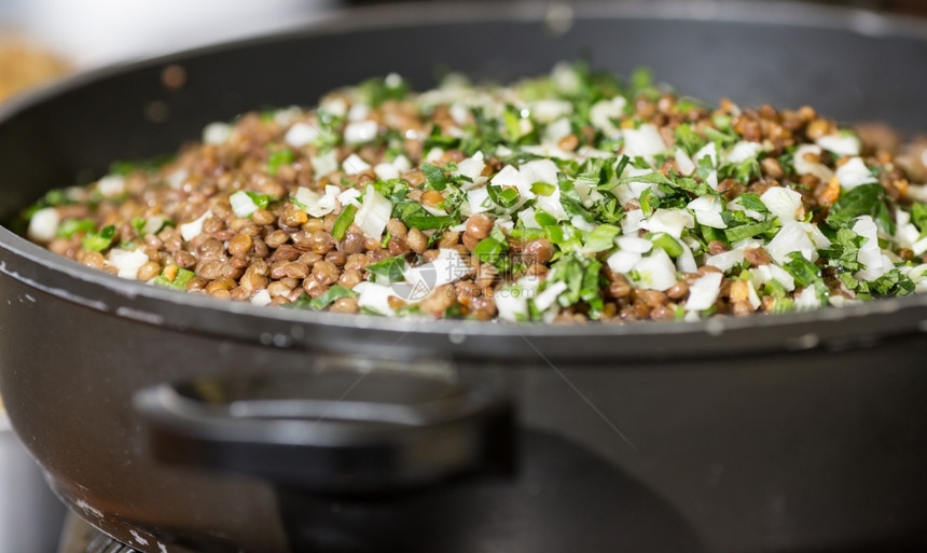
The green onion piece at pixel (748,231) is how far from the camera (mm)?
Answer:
422 millimetres.
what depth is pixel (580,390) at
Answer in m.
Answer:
0.351 metres.
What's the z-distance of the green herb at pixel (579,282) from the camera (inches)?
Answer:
15.3 inches.
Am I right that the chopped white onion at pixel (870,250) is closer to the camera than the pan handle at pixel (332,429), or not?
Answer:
No.
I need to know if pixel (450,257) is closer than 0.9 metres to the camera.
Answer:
Yes.
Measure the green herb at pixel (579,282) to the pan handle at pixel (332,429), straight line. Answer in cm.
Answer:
8.3 centimetres.
